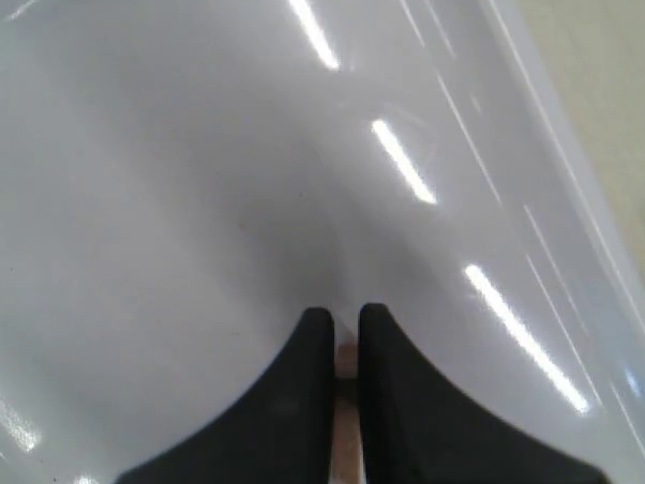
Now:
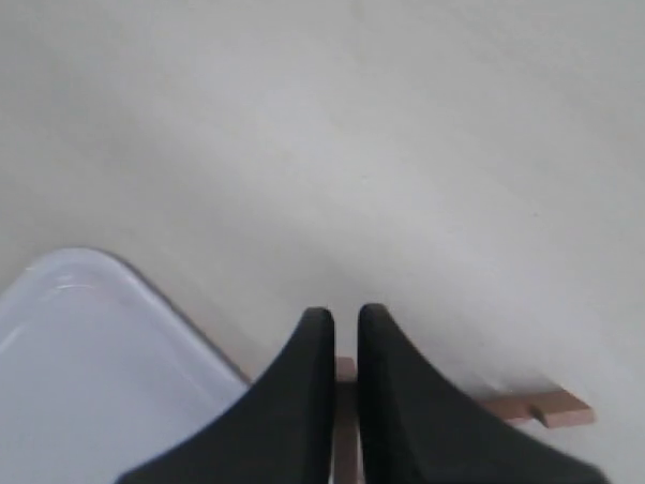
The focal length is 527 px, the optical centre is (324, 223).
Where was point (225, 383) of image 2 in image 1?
[533, 132]
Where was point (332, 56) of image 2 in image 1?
out of view
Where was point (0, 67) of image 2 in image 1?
out of view
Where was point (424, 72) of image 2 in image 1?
out of view
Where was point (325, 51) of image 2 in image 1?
out of view
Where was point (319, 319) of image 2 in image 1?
on the gripper
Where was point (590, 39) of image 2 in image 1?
out of view
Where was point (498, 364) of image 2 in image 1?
out of view
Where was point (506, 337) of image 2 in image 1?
out of view
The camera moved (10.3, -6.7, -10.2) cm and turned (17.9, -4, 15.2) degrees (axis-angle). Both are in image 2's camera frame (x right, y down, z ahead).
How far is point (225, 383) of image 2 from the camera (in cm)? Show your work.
Same point in image 1: (533, 132)
Lens distortion: small
Corrected for the turn = (533, 132) rotated by (-17.9, 4, -15.2) degrees = (562, 239)
Disparity in x = 562 - 225 = 337 px
Pixels from centre = 562 - 324 = 238 px
Depth = (focal length * move right - pixels from centre * move ahead) / disparity = (527 * 10.3 - 238 * (-10.2)) / 337 = (5428.1 - (-2427.6)) / 337 = 7855.7 / 337 = 23.3 cm
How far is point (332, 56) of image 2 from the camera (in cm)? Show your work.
Same point in image 1: out of view, so can't triangulate
Depth: about 24.2 cm
